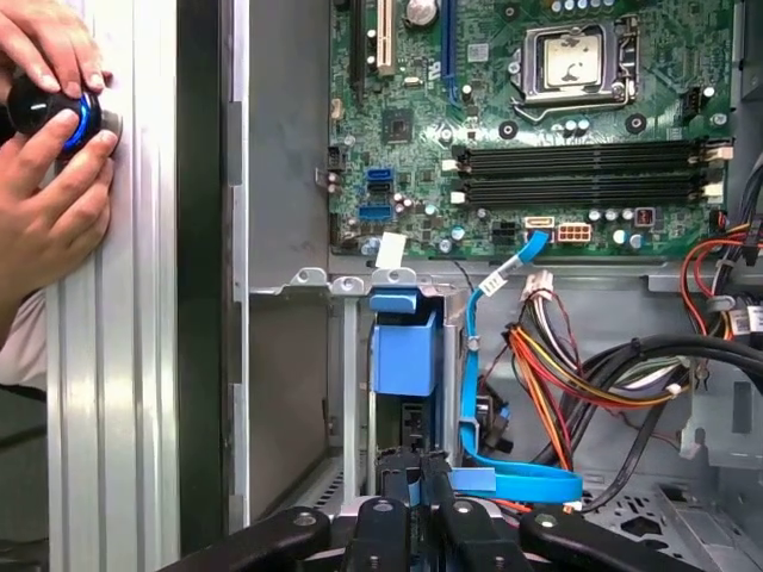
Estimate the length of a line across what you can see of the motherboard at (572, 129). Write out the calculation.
True size ~ 25.1 cm
Opposite edges: (330, 129), (730, 129)
Size in pixels = 730 - 330 = 400 px
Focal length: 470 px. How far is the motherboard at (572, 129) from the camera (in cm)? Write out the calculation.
Depth = focal length * true size / size in pixels = 470 * 25.1 / 400 = 29.5 cm
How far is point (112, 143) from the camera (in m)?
0.384
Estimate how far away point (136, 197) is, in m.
0.394
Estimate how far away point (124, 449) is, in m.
0.404
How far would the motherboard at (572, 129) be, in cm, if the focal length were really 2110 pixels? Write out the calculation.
Depth = focal length * true size / size in pixels = 2110 * 25.1 / 400 = 132.4 cm
